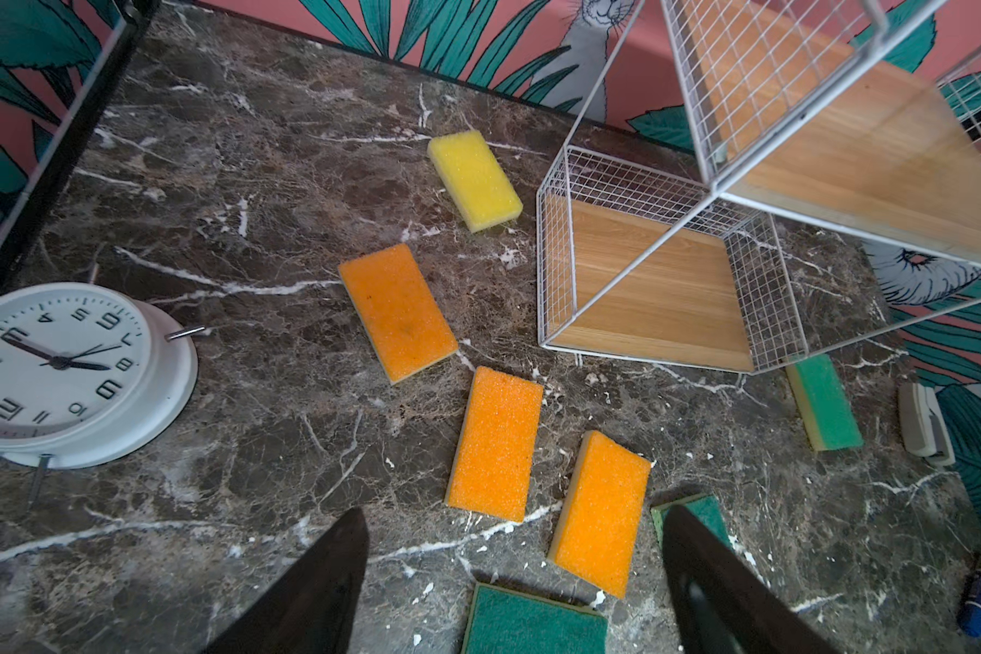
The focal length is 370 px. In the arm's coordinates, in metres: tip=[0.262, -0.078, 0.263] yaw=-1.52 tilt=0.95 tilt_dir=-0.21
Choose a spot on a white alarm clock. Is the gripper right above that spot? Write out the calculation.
White alarm clock: at (96, 380)
Where the gripper would land: (414, 507)
Error right in the image ≈ -0.216 m
Error up in the image ≈ 0.072 m
Image right, in the arm's axes = (cos(yaw), sin(yaw)) = (cos(-1.52), sin(-1.52)) = (0.051, -0.999)
Image up, in the arm's axes = (-sin(yaw), cos(yaw)) = (0.999, 0.051)
Move = error right × image right + error up × image up = -0.216 × (0.051, -0.999) + 0.072 × (0.999, 0.051) = (0.061, 0.219) m
Target = tip + move = (0.262, -0.078) + (0.061, 0.219) = (0.323, 0.141) m
Length of the move = √(0.061² + 0.219²) = 0.227 m
Lined up (within 0.02 m)? 0.227 ≥ 0.02, so no
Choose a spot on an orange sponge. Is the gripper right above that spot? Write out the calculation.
Orange sponge: at (499, 430)
Where the gripper would land: (414, 507)
Error right in the image ≈ 0.067 m
Error up in the image ≈ 0.060 m
Image right, in the arm's axes = (cos(yaw), sin(yaw)) = (cos(-1.52), sin(-1.52)) = (0.051, -0.999)
Image up, in the arm's axes = (-sin(yaw), cos(yaw)) = (0.999, 0.051)
Move = error right × image right + error up × image up = 0.067 × (0.051, -0.999) + 0.060 × (0.999, 0.051) = (0.063, -0.064) m
Target = tip + move = (0.262, -0.078) + (0.063, -0.064) = (0.325, -0.142) m
Length of the move = √(0.063² + (-0.064)²) = 0.090 m
Lined up (within 0.02 m)? 0.090 ≥ 0.02, so no
